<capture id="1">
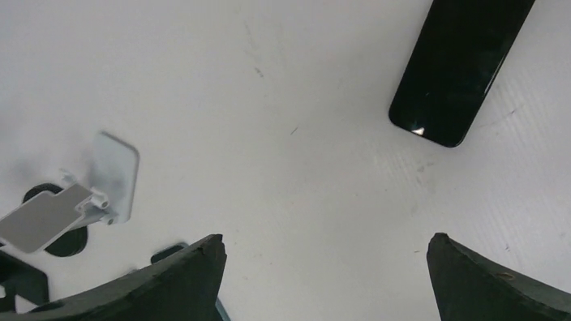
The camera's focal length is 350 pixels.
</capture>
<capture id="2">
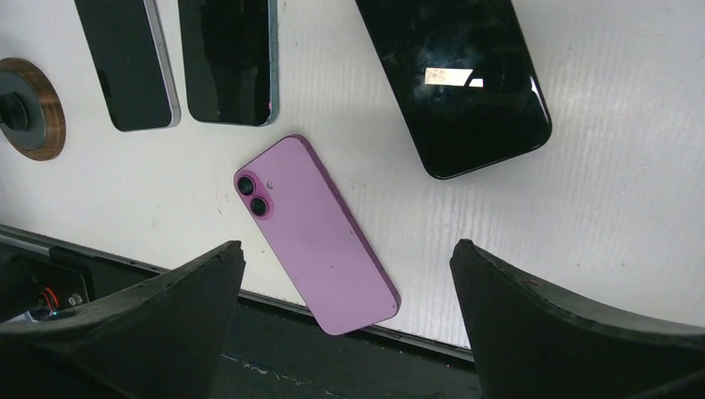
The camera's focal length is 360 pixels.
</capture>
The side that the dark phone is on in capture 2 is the left.
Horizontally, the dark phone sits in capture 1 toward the right.
